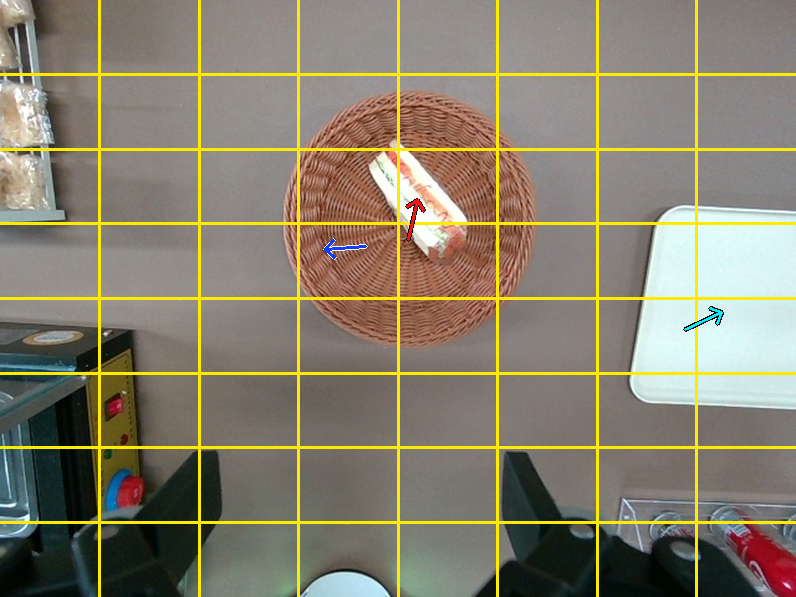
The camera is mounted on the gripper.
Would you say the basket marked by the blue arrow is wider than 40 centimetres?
No

